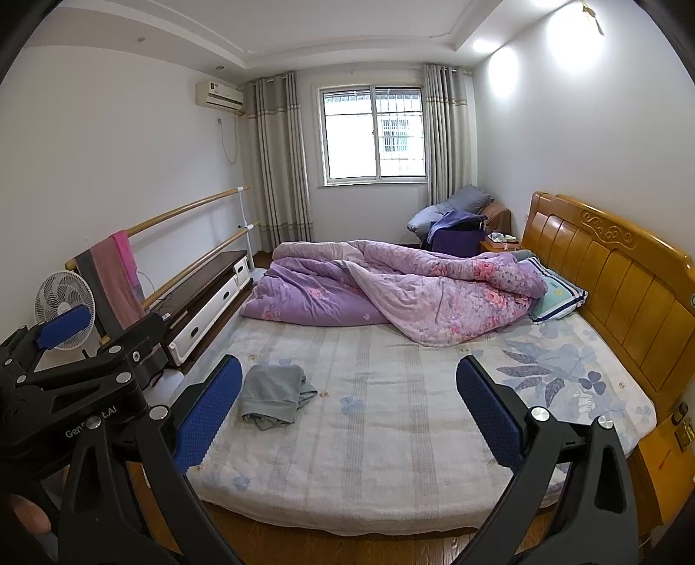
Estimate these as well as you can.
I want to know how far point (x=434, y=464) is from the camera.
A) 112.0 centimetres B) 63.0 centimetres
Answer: B)
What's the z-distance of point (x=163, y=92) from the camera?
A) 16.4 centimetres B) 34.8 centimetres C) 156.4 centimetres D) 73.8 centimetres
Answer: C)
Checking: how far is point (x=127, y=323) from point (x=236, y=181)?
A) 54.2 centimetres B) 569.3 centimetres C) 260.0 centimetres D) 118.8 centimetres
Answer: C)
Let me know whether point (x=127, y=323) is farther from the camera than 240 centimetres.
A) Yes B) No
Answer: B)
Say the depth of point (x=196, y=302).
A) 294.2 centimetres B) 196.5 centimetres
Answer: B)
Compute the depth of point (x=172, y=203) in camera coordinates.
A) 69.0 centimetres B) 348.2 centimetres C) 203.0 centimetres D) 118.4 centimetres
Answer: C)
